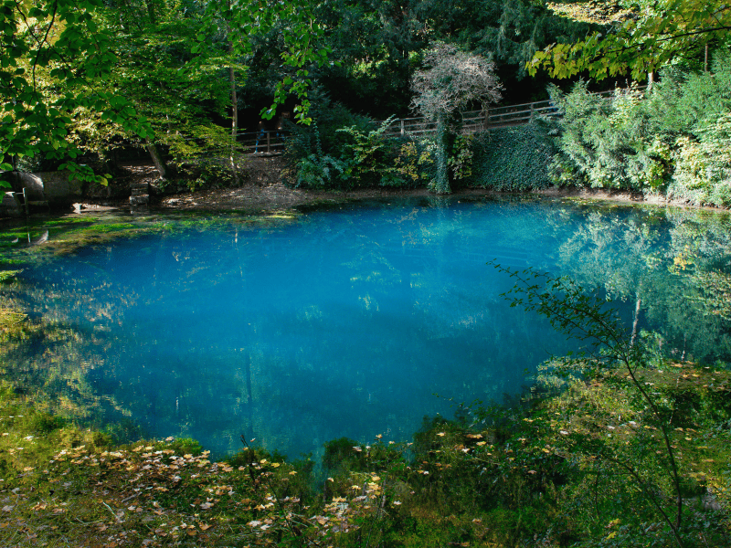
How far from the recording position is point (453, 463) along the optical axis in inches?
153

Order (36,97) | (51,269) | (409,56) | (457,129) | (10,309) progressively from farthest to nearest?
(409,56) > (457,129) > (51,269) > (10,309) > (36,97)

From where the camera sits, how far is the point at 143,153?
23406 mm

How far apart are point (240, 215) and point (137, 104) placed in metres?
5.19

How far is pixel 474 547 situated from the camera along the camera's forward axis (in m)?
2.92

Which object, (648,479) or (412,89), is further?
(412,89)

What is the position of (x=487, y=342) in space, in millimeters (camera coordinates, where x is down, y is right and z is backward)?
(942, 1688, -6660)

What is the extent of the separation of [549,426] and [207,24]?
413 centimetres

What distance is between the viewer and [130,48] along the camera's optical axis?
52.4 ft

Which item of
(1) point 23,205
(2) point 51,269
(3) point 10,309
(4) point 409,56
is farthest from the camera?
(4) point 409,56

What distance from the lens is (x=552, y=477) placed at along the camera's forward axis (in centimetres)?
349

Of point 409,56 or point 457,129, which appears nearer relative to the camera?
point 457,129

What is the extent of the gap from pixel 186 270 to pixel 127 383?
17.6 ft

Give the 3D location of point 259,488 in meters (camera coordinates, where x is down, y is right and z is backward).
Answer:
(1.61, -0.80, -3.62)

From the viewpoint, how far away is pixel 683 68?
15531mm

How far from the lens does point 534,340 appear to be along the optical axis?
657 centimetres

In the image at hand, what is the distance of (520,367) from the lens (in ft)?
19.0

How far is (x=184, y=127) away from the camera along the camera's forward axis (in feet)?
59.0

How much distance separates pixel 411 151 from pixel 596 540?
19.2 m

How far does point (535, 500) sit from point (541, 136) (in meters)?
18.4

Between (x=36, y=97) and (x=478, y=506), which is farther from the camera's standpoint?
(x=478, y=506)

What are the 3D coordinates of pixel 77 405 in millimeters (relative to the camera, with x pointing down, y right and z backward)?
(1393, -3041, -5078)

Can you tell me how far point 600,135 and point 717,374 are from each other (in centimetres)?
1429
